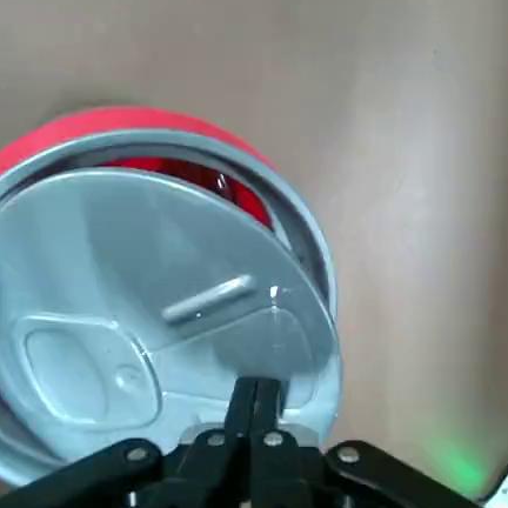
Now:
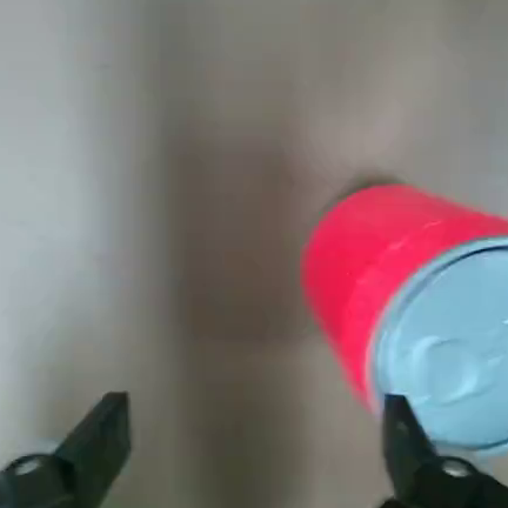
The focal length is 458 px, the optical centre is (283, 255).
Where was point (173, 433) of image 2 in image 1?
out of view
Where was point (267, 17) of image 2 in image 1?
out of view
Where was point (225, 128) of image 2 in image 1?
out of view
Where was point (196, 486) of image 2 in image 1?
out of view
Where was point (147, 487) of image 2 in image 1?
out of view
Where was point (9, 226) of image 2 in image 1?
out of view
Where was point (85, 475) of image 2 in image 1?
on the gripper
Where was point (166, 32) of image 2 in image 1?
out of view
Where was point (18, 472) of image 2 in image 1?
on the gripper
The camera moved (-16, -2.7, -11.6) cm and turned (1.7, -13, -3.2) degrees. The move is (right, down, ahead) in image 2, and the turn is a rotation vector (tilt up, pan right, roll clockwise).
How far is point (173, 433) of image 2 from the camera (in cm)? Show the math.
Match in image 1: out of view, so can't triangulate
Depth by eye: about 52.8 cm
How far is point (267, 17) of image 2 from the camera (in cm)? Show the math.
Match in image 1: out of view, so can't triangulate
Depth by eye: about 42.4 cm
